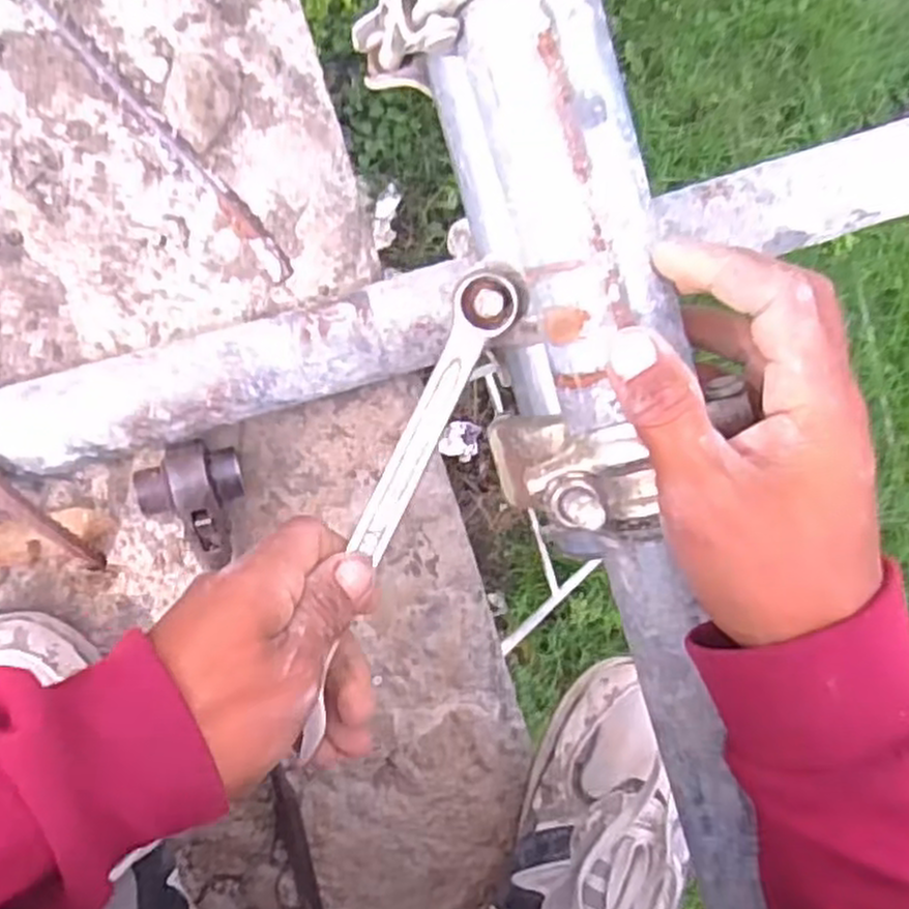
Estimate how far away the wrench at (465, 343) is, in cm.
30.9
